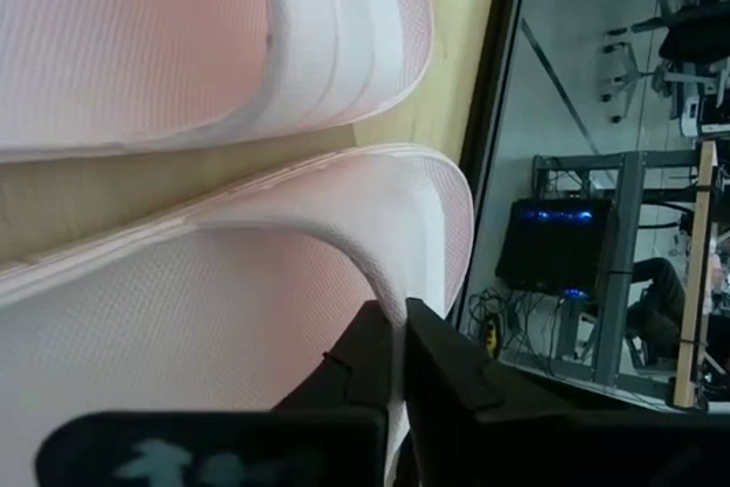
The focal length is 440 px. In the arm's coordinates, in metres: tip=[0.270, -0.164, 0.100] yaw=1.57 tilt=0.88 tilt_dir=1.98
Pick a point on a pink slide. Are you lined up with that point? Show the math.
Pink slide: at (185, 338)
Spot straight below the gripper: (245, 292)
Gap right in the image ≈ -0.021 m
Gap up in the image ≈ -0.012 m
Image right, in the arm's axes = (cos(yaw), sin(yaw)) = (cos(1.57), sin(1.57)) = (0.001, 1.000)
Image up, in the arm's axes = (-sin(yaw), cos(yaw)) = (-1.000, 0.001)
Move = gap right * image right + gap up * image up = -0.021 * (0.001, 1.000) + (-0.012) * (-1.000, 0.001) = (0.012, -0.021) m
Goal = tip + move = (0.270, -0.164) + (0.012, -0.021) = (0.282, -0.185) m
Distance to move = sqrt(0.012^2 + (-0.021)^2) = 0.024 m
Lined up (within 0.02 m)? 0.024 >= 0.02, so no
